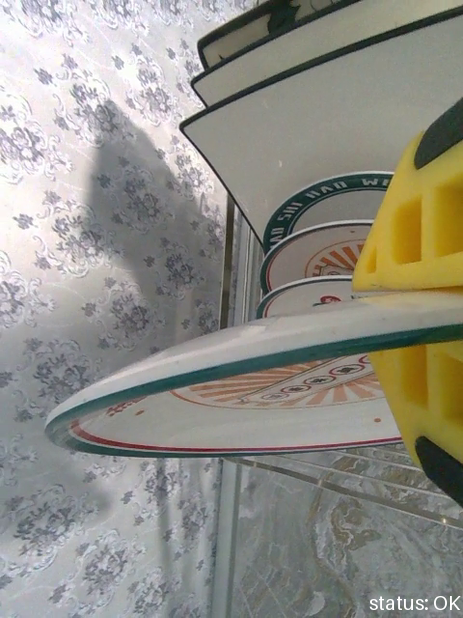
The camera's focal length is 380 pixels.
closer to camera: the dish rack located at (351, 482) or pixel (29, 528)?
Pixel (29, 528) is closer to the camera.
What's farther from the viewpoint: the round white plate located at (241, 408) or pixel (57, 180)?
Pixel (57, 180) is the farther one.
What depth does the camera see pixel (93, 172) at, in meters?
About 0.33 m.
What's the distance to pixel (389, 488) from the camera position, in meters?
The camera is 0.37 m from pixel (389, 488).
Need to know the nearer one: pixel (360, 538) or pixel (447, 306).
Pixel (447, 306) sits closer.
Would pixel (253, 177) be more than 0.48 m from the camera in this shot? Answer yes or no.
No
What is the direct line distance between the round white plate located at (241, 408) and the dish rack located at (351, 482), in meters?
It comes to 0.28 m.
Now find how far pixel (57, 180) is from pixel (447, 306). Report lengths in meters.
roughly 0.32 m
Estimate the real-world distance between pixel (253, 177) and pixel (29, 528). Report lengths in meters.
About 0.32 m apart.
